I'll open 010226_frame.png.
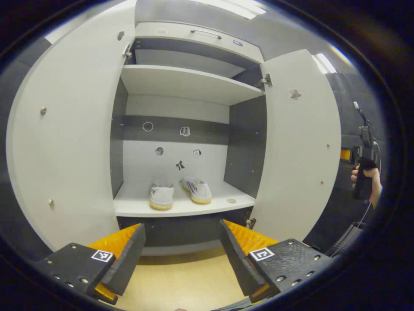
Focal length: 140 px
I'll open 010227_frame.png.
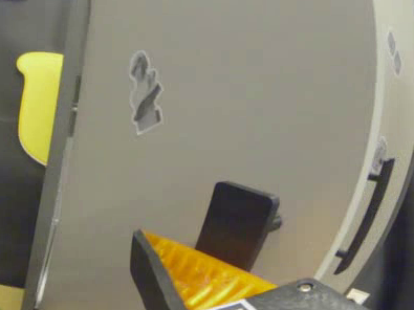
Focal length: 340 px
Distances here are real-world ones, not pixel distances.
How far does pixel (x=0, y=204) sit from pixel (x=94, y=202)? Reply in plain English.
Best guess: 0.650m.
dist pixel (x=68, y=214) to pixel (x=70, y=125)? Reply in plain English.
Approximately 0.102m.
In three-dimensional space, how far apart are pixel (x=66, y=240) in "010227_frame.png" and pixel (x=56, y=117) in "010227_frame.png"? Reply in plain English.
Somewhere around 0.143m.
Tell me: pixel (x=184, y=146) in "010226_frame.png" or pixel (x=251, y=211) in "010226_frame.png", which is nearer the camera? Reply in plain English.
That would be pixel (x=251, y=211) in "010226_frame.png".
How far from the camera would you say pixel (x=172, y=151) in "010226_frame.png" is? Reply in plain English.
The camera is 0.664m from pixel (x=172, y=151) in "010226_frame.png".
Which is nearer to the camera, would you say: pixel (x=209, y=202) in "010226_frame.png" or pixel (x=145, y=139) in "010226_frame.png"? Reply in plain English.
pixel (x=209, y=202) in "010226_frame.png"
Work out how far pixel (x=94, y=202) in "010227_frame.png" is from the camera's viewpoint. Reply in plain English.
0.280m or so.
